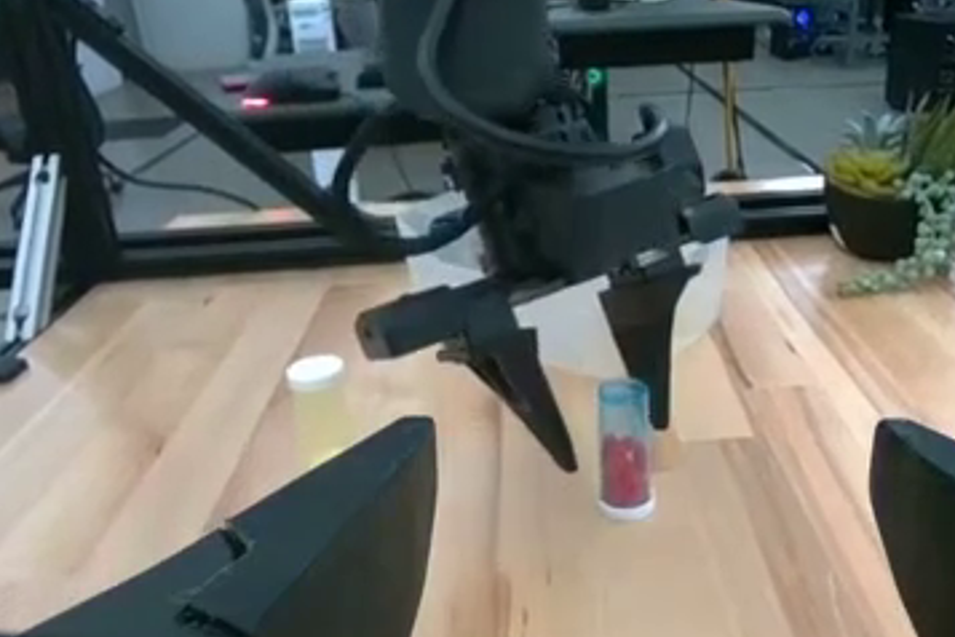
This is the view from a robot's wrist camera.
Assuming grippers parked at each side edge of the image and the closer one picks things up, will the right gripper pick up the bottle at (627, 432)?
yes
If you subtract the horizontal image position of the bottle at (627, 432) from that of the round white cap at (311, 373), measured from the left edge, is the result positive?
no
